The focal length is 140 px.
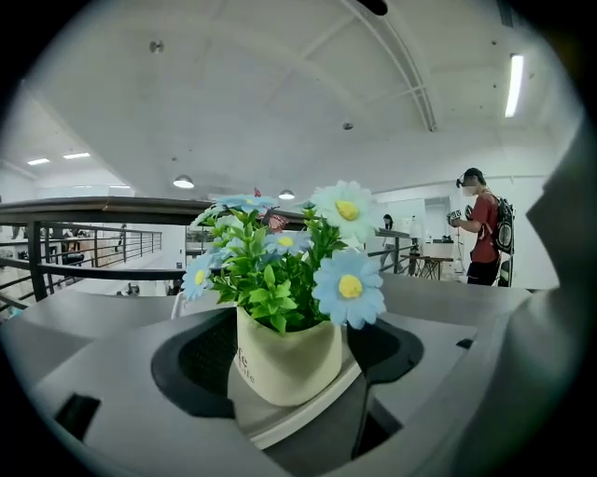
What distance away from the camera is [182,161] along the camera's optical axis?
11.070ft

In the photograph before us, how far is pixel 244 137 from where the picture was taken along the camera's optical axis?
3.078m

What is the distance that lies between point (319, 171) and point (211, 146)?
3454 millimetres

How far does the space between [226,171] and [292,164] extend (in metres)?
2.390

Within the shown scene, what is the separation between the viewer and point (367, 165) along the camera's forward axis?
328.9 cm

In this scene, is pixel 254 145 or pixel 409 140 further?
pixel 254 145

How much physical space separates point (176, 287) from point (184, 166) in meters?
5.219

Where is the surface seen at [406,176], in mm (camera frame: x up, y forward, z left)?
(1396, 2620, -2495)

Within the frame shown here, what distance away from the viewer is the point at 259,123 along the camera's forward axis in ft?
8.801

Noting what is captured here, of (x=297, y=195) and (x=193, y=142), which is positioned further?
(x=297, y=195)

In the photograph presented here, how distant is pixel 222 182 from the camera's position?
5.125 metres

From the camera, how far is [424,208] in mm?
3674

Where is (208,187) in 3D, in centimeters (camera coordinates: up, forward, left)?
(211.8, 526.2, 382.2)

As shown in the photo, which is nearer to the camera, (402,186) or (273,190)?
(402,186)

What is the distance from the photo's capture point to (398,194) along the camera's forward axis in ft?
12.642

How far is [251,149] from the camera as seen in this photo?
3570mm

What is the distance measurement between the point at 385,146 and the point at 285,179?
3629mm
